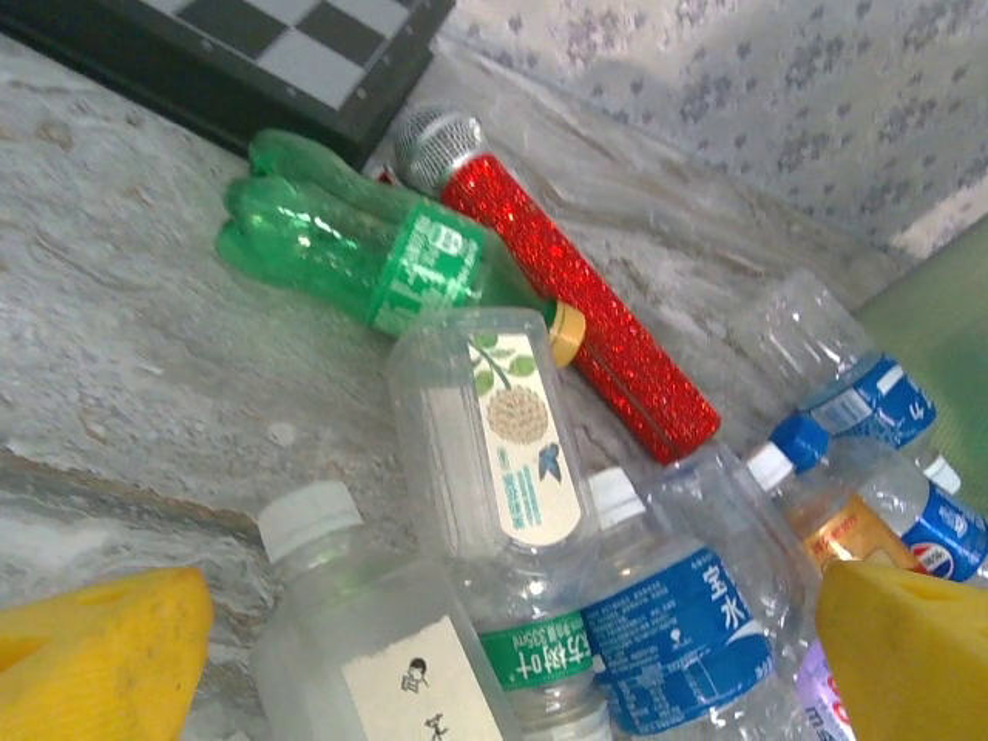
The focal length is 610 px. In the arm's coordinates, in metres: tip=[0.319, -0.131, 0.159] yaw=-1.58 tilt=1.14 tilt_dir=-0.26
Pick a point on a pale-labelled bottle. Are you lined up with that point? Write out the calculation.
Pale-labelled bottle: pixel (494, 448)
Going straight down, the gripper lands at: (357, 680)
Offset right in the picture ~ 0.036 m
Offset up in the picture ~ 0.074 m
Picture right, in the arm's axes = (cos(yaw), sin(yaw)) = (cos(-1.58), sin(-1.58)) = (-0.009, -1.000)
Picture up, in the arm's axes = (-sin(yaw), cos(yaw)) = (1.000, -0.009)
Move = offset right * picture right + offset up * picture up = 0.036 * (-0.009, -1.000) + 0.074 * (1.000, -0.009) = (0.074, -0.037) m
New position = tip + move = (0.319, -0.131) + (0.074, -0.037) = (0.393, -0.168) m
Distance to move = sqrt(0.074**2 + (-0.037)**2) = 0.083 m
Lined up (within 0.02 m)? 0.083 >= 0.02, so no
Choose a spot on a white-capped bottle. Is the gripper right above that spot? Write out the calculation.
White-capped bottle: pixel (372, 633)
Going straight down, the gripper lands at: (357, 680)
Offset right in the picture ~ 0.003 m
Offset up in the picture ~ 0.012 m
Picture right, in the arm's axes = (cos(yaw), sin(yaw)) = (cos(-1.58), sin(-1.58)) = (-0.009, -1.000)
Picture up, in the arm's axes = (-sin(yaw), cos(yaw)) = (1.000, -0.009)
Move = offset right * picture right + offset up * picture up = 0.003 * (-0.009, -1.000) + 0.012 * (1.000, -0.009) = (0.012, -0.003) m
New position = tip + move = (0.319, -0.131) + (0.012, -0.003) = (0.331, -0.134) m
Distance to move = sqrt(0.012**2 + (-0.003)**2) = 0.012 m
Lined up (within 0.02 m)? 0.012 < 0.02, so yes
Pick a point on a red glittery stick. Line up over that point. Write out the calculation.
Red glittery stick: pixel (587, 309)
Going straight down, the gripper lands at: (357, 680)
Offset right in the picture ~ 0.096 m
Offset up in the picture ~ 0.178 m
Picture right, in the arm's axes = (cos(yaw), sin(yaw)) = (cos(-1.58), sin(-1.58)) = (-0.009, -1.000)
Picture up, in the arm's axes = (-sin(yaw), cos(yaw)) = (1.000, -0.009)
Move = offset right * picture right + offset up * picture up = 0.096 * (-0.009, -1.000) + 0.178 * (1.000, -0.009) = (0.177, -0.098) m
New position = tip + move = (0.319, -0.131) + (0.177, -0.098) = (0.496, -0.229) m
Distance to move = sqrt(0.177**2 + (-0.098)**2) = 0.202 m
Lined up already (within 0.02 m)? 0.202 >= 0.02, so no
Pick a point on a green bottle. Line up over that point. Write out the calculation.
Green bottle: pixel (348, 249)
Going straight down, the gripper lands at: (357, 680)
Offset right in the picture ~ -0.023 m
Offset up in the picture ~ 0.152 m
Picture right, in the arm's axes = (cos(yaw), sin(yaw)) = (cos(-1.58), sin(-1.58)) = (-0.009, -1.000)
Picture up, in the arm's axes = (-sin(yaw), cos(yaw)) = (1.000, -0.009)
Move = offset right * picture right + offset up * picture up = -0.023 * (-0.009, -1.000) + 0.152 * (1.000, -0.009) = (0.152, 0.022) m
New position = tip + move = (0.319, -0.131) + (0.152, 0.022) = (0.471, -0.109) m
Distance to move = sqrt(0.152**2 + 0.022**2) = 0.154 m
Lined up already (within 0.02 m)? 0.154 >= 0.02, so no
